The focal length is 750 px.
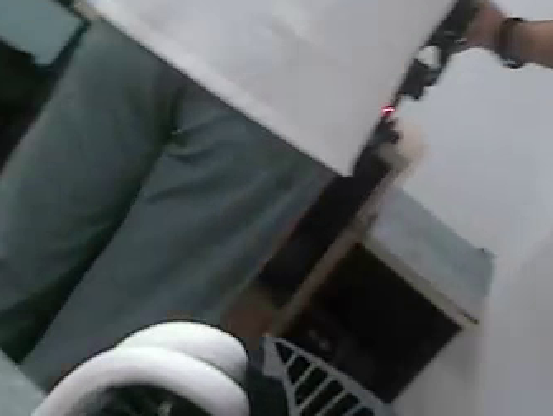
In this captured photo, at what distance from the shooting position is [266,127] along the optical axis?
820mm

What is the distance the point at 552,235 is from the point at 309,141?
4.231 ft

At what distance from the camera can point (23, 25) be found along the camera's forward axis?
6.113ft

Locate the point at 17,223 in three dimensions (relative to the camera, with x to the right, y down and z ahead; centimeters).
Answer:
(-31.9, 2.0, 92.9)

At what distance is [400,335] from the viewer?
1727 millimetres

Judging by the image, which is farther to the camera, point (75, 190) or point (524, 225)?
point (524, 225)

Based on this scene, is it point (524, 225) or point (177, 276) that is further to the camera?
point (524, 225)

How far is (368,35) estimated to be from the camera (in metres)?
0.797

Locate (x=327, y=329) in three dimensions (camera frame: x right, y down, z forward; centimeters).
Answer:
(12.2, 28.8, 177.0)

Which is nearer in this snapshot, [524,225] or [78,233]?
[78,233]

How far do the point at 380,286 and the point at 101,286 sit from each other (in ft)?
2.976

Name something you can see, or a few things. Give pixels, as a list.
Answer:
- white strap (174, 360)

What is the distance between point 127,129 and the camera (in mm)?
867

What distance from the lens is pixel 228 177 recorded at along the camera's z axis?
33.07 inches

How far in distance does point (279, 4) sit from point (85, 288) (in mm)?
425

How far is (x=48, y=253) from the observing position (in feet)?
3.047

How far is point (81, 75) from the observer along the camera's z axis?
0.883 m

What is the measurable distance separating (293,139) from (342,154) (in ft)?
0.226
